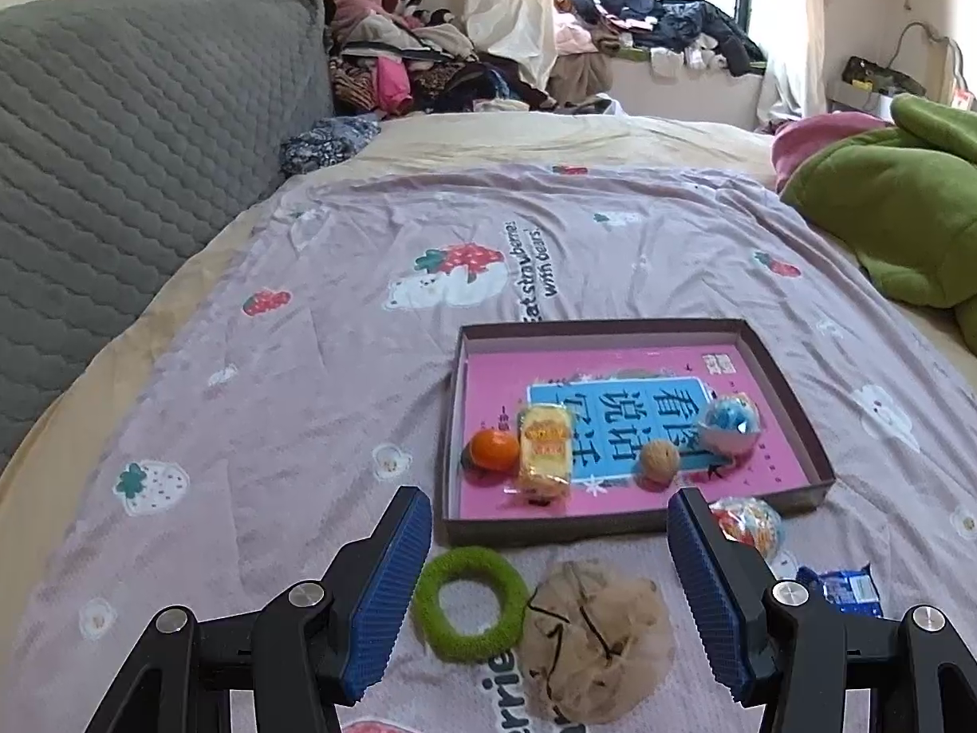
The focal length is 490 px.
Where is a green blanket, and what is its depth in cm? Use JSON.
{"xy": [935, 173], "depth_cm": 54.9}
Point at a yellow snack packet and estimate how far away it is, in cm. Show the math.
Position in the image: (545, 425)
Edge pixels: (521, 450), (571, 452)
Size in the image = √((571 - 521)² + (452 - 450)²) = 50 px
Physical size ≈ 3.8 cm
Depth = focal length × physical size / size in the image = 490 × 3.8 / 50 = 37.2 cm
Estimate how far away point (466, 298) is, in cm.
56.7
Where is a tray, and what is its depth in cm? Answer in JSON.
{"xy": [656, 356], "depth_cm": 49.5}
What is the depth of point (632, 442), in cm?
40.5
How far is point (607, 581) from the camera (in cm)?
27.6
